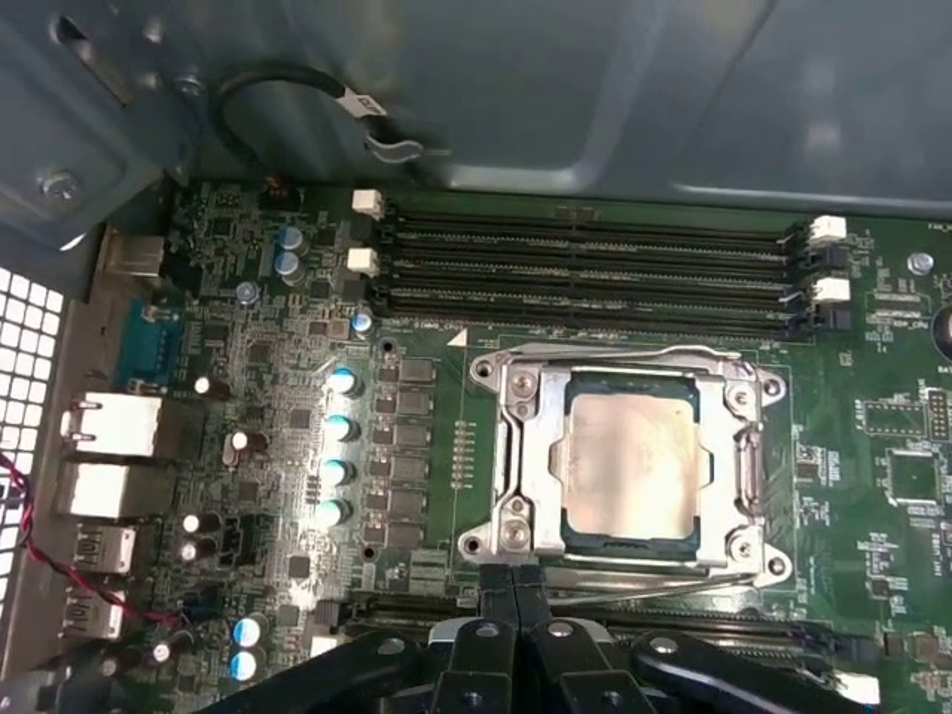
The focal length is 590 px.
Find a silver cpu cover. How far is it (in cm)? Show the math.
Location: (629, 449)
Edge pixels: (496, 465), (763, 467)
Span in the image = sqrt((763 - 496)^2 + (467 - 465)^2) = 267 px
Actual span ≈ 8.3 cm
Depth = focal length * actual span / span in the image = 590 * 8.3 / 267 = 18.3 cm
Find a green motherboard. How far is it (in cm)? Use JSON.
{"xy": [857, 445], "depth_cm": 18.8}
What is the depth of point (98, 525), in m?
0.170
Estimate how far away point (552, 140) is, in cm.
18.1
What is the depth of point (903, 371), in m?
0.193
